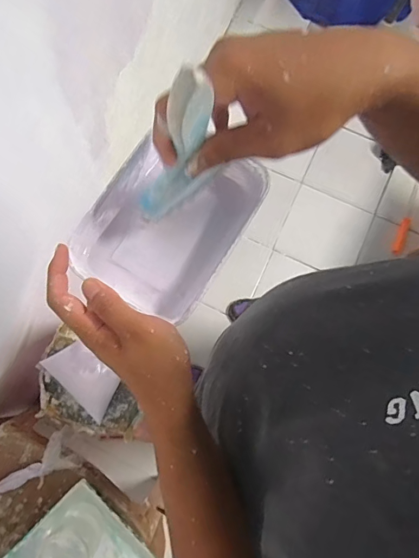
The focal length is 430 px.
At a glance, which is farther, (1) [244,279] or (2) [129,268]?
(1) [244,279]

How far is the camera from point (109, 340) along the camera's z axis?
1.028 feet

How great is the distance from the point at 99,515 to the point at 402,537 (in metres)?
0.887

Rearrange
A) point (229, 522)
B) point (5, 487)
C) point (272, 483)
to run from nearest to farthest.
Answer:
point (272, 483) < point (229, 522) < point (5, 487)

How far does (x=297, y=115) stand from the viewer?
0.265m

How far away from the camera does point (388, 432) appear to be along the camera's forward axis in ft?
0.730

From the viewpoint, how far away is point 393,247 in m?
1.570

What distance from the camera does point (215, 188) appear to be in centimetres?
40.1

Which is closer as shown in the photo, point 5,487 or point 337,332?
point 337,332

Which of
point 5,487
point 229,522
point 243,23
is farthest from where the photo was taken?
point 243,23

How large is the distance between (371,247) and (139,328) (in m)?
1.409

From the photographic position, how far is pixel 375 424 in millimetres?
232

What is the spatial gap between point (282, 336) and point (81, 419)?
2.243 ft

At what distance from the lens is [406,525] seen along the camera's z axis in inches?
7.17

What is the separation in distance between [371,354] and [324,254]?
133.5cm

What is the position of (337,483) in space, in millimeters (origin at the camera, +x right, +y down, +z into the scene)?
(62, 102, 219)

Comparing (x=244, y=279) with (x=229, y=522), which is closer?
(x=229, y=522)

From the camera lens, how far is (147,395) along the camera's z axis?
0.320 meters

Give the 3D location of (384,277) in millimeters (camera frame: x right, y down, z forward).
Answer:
(119, 0, 313)

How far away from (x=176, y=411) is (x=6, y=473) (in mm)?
802

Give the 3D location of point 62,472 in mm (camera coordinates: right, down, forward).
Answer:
(-328, 427, 899)

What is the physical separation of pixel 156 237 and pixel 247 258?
1.134 metres

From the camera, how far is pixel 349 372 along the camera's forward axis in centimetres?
27.2
